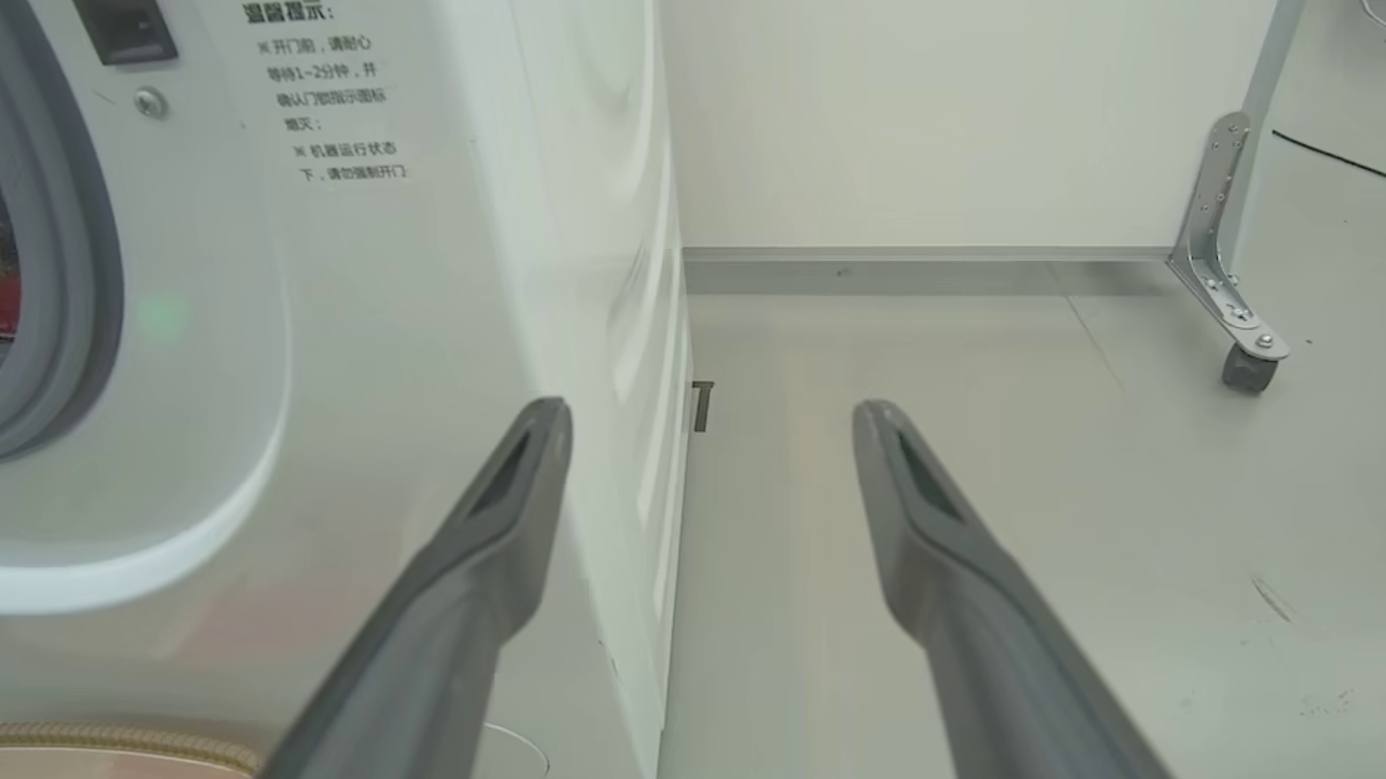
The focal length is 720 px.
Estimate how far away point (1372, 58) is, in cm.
152.8
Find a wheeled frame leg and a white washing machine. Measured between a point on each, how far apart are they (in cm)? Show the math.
Wheeled frame leg: at (1255, 352), depth ≈ 67.8 cm
White washing machine: at (229, 69), depth ≈ 17.8 cm
Difference across the image ≈ 66.7 cm
Depth difference = 67.8 - 17.8 = 50.0 cm
Total distance = √(difference across the image² + depth difference²) = √(66.7² + 50.0²) = 83.4 cm
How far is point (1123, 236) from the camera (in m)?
0.79
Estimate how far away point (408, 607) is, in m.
0.07
